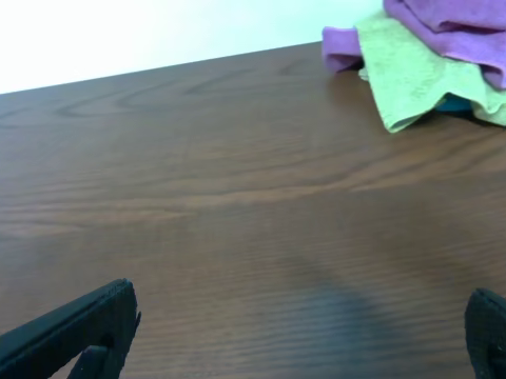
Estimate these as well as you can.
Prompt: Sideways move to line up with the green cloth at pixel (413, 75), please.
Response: right: 11.8 cm

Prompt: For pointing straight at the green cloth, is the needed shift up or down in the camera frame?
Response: up

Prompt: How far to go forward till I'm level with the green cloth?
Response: 30.3 cm

